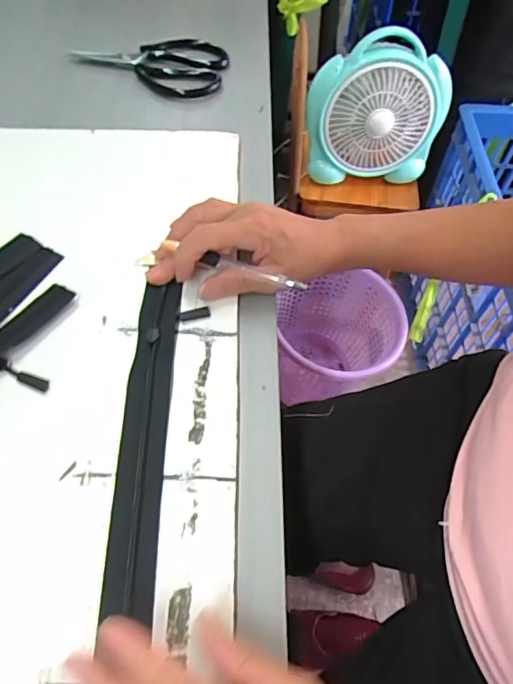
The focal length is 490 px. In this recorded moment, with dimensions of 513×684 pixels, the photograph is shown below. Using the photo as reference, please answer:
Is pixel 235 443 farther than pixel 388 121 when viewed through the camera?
No

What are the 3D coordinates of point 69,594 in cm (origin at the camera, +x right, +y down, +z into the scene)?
(-10.9, 14.8, 28.8)

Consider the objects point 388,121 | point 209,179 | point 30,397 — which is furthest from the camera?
point 388,121

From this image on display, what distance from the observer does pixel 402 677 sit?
1.427ft

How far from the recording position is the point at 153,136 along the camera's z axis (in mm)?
506

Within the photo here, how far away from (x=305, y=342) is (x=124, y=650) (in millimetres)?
981

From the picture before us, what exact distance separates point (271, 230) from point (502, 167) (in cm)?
91.9

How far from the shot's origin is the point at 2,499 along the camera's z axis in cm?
31.5

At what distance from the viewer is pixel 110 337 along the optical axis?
380 millimetres

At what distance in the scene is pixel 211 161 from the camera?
0.530 metres

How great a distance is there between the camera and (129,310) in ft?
1.281

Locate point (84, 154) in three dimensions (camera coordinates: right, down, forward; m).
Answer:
(-0.184, -0.200, 0.526)

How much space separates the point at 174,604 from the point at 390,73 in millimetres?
803

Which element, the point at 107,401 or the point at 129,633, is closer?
the point at 129,633

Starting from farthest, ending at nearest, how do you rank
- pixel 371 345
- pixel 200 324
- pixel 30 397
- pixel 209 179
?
pixel 371 345 → pixel 209 179 → pixel 200 324 → pixel 30 397

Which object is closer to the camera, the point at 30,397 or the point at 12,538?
the point at 12,538

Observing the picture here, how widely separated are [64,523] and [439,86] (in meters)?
0.864

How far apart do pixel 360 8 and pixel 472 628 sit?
5.807 feet

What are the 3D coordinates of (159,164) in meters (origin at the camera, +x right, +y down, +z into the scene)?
(-0.106, -0.193, 0.536)

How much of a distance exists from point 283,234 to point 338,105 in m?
0.541

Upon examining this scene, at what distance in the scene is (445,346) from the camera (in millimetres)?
1080

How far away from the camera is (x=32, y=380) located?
35.5cm

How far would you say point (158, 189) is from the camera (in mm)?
564
